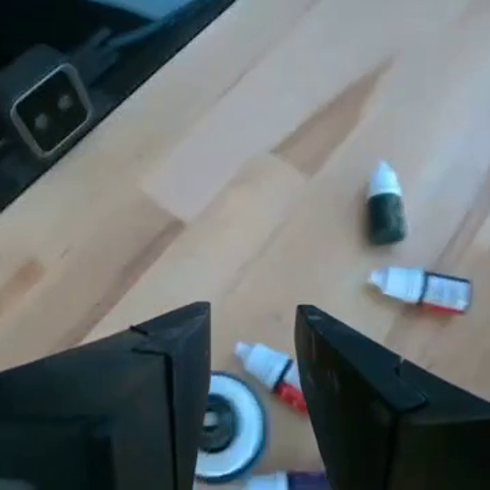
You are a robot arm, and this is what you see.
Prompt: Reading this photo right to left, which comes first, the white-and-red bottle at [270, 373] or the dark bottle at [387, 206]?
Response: The dark bottle

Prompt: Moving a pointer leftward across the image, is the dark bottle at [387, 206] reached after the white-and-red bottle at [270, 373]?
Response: No

